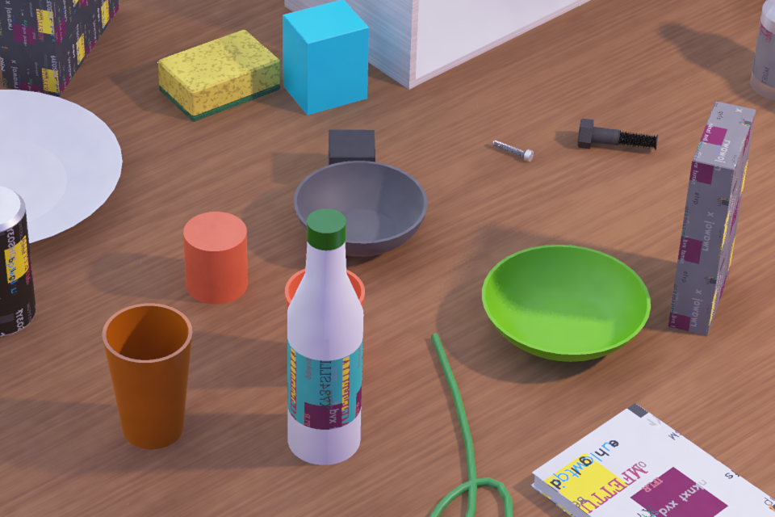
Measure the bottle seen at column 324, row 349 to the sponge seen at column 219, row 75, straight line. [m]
0.52 metres.
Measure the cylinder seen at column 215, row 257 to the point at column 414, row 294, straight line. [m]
0.18 metres.
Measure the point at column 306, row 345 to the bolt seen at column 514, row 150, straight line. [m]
0.48 metres.
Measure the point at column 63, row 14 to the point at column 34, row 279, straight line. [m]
0.32 metres.
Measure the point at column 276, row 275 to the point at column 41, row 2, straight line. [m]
0.38 metres.
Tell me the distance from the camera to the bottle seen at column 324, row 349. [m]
1.69 metres.
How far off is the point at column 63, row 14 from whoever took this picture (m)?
2.13 metres.
